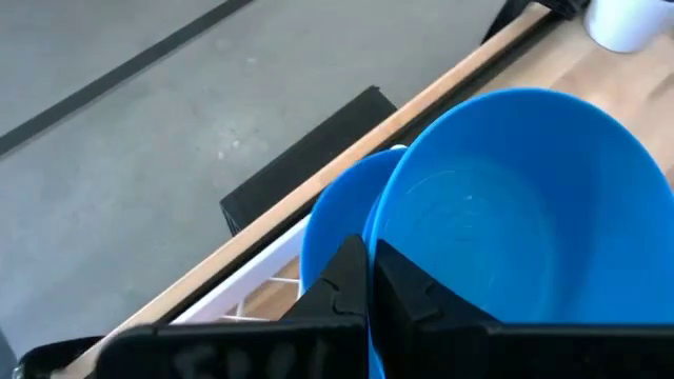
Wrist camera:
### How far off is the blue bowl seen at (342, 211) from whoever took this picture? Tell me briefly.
Somewhere near 0.178 m.

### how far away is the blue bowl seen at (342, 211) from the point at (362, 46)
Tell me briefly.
Approximately 1.452 m.

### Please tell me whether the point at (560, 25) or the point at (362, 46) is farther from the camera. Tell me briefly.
Looks like the point at (362, 46).

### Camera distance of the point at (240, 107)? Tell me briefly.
It's 1.373 m away.

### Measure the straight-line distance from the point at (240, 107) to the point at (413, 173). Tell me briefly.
It comes to 1.359 m.

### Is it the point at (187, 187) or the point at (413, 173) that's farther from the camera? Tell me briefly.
That's the point at (187, 187).

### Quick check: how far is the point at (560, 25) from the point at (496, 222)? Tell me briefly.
Looks like 0.454 m.

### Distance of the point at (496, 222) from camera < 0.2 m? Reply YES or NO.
YES

